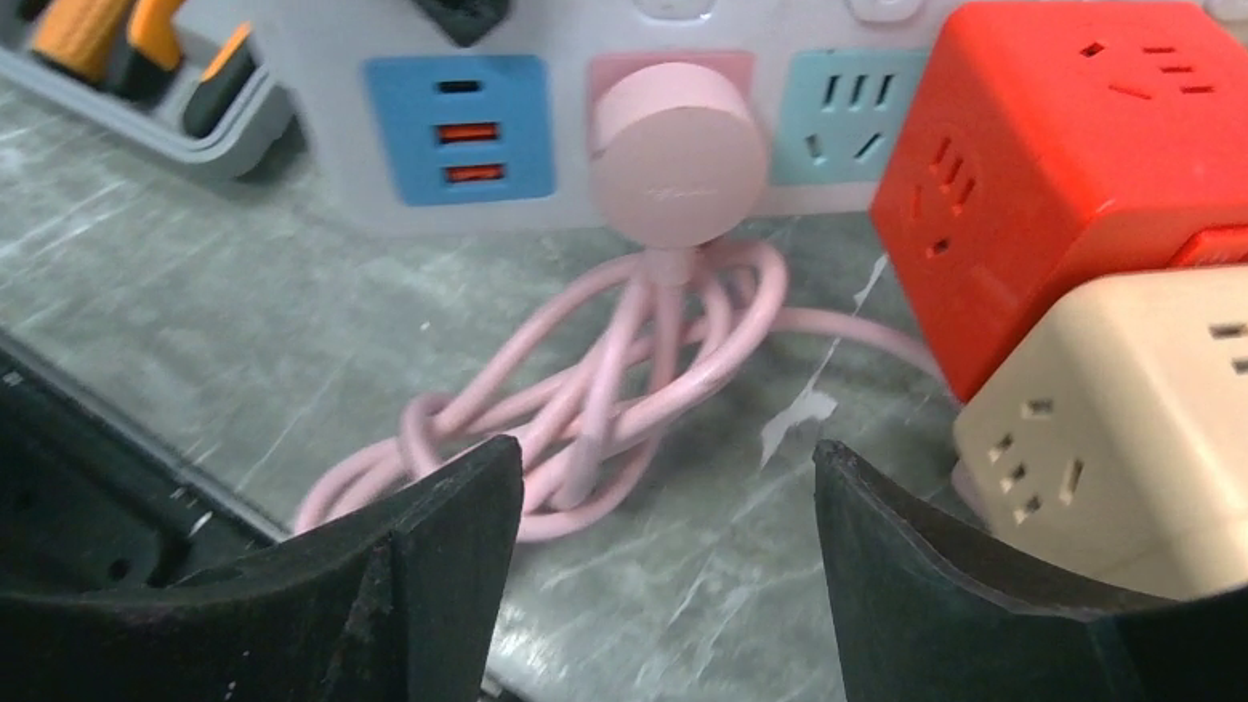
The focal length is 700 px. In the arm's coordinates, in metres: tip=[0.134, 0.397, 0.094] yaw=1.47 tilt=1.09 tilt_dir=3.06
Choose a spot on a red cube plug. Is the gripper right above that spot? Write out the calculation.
Red cube plug: at (1111, 149)
Going straight down, the gripper lands at: (689, 477)
Gap right in the image ~ 0.078 m
Gap up in the image ~ 0.046 m
Image right, in the arm's axes = (cos(yaw), sin(yaw)) = (cos(1.47), sin(1.47)) = (0.101, 0.995)
Image up, in the arm's axes = (-sin(yaw), cos(yaw)) = (-0.995, 0.101)
Move = gap right * image right + gap up * image up = 0.078 * (0.101, 0.995) + 0.046 * (-0.995, 0.101) = (-0.038, 0.082) m
Goal = tip + move = (0.134, 0.397) + (-0.038, 0.082) = (0.096, 0.479) m
Distance to move = sqrt((-0.038)**2 + 0.082**2) = 0.090 m
Lined up (within 0.02 m)? 0.090 >= 0.02, so no
